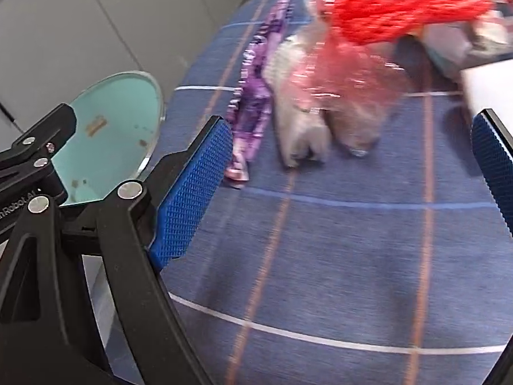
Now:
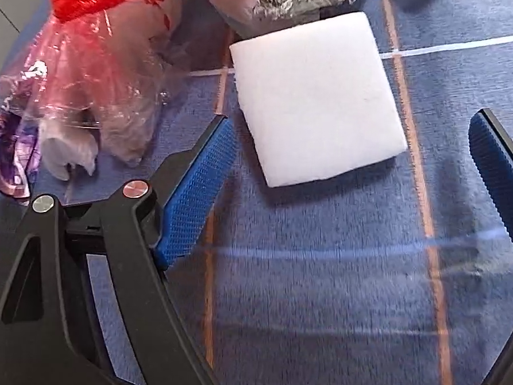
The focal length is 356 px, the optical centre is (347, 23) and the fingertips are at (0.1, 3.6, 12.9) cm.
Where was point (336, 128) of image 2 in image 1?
out of view
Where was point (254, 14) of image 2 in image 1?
[467, 54]
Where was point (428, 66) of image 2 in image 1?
out of view
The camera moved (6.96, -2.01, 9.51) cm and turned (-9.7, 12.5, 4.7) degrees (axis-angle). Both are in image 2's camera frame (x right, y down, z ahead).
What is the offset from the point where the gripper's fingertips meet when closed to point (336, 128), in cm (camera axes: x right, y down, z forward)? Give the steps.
In image 1: out of view, so can't triangulate
Estimated depth ~ 11.9 cm
Right of the camera = (x - centre x) * depth / focal length = (336 - 347) * 11.9 / 356 = -0.4 cm
Down from the camera = (y - centre y) * depth / focal length = (128 - 23) * 11.9 / 356 = 3.5 cm
From the fingertips = (right, down, depth) - fingertips = (-0.4, 3.5, 11.9) - (0.1, 3.6, 12.9) = (-0.5, -0.1, -1.0) cm
Between the fingers? yes
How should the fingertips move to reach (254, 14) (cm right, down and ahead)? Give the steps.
In image 1: (467, 54)
Lens distortion: too large to triangulate
Estimated depth ~ 15.3 cm
Right of the camera = (x - centre x) * depth / focal length = (254 - 347) * 15.3 / 356 = -4.0 cm
Down from the camera = (y - centre y) * depth / focal length = (14 - 23) * 15.3 / 356 = -0.4 cm
From the fingertips = (right, down, depth) - fingertips = (-4.0, -0.4, 15.3) - (0.1, 3.6, 12.9) = (-4.1, -4.0, 2.4) cm
Between the fingers? no
